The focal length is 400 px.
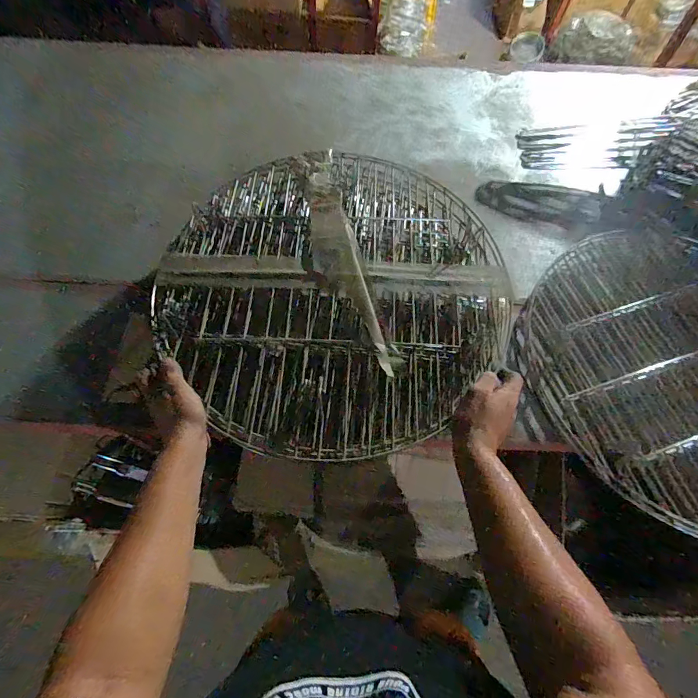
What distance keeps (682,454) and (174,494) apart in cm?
69.1

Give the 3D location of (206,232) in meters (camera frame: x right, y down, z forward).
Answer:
(-0.228, -0.186, 0.644)

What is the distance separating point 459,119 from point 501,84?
0.197m

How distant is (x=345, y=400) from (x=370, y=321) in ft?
0.376

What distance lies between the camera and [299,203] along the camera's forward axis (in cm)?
66.6

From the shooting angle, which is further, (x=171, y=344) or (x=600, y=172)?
(x=600, y=172)

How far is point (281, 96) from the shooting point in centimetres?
103.4

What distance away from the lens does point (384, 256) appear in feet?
2.020

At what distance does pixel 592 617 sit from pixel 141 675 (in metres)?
0.375

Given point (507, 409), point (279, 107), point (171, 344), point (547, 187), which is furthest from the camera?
point (279, 107)

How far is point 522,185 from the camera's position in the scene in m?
0.877

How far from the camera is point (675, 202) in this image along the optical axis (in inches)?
32.68

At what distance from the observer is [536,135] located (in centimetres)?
85.0

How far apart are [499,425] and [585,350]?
300mm

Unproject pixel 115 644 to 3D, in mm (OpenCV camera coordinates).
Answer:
(-194, 246, 335)

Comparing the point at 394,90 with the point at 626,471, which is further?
the point at 394,90

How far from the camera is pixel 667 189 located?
0.839 meters

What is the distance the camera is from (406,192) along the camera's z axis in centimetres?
69.9

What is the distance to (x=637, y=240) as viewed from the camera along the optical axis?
78.0 cm

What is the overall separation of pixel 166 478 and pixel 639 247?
88.8 cm

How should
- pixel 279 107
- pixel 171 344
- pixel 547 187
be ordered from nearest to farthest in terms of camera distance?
pixel 171 344 → pixel 547 187 → pixel 279 107

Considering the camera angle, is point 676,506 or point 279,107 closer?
point 676,506

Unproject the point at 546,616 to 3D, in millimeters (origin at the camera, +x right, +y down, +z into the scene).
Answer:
(168, 228, 343)
